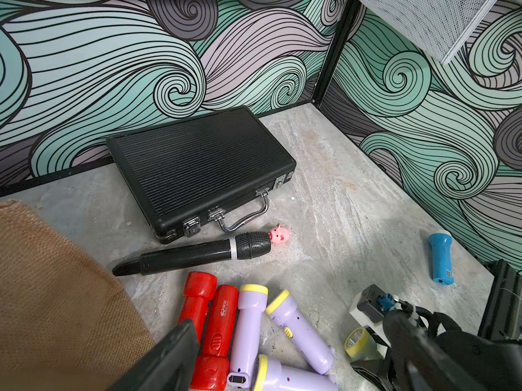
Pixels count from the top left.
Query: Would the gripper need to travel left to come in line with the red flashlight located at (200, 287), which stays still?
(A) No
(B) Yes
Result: B
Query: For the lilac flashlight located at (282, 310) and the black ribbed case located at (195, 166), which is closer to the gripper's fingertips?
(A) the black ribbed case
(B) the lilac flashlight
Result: B
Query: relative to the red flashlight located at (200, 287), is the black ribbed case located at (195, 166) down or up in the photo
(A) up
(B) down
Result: A
